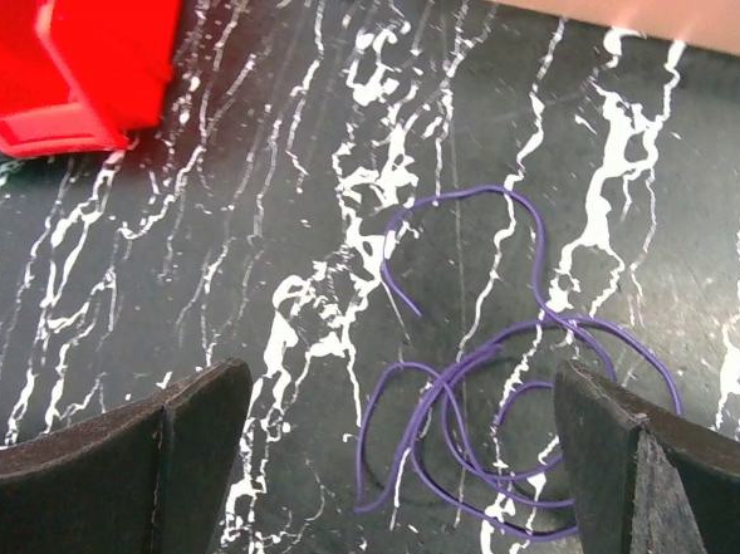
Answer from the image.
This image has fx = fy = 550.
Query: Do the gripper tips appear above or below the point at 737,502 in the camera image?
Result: Above.
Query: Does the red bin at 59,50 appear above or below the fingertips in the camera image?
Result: Above.
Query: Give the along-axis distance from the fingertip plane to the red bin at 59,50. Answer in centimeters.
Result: Approximately 20.0cm.
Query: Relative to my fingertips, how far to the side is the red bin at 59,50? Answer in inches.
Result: Left by 7.0in.
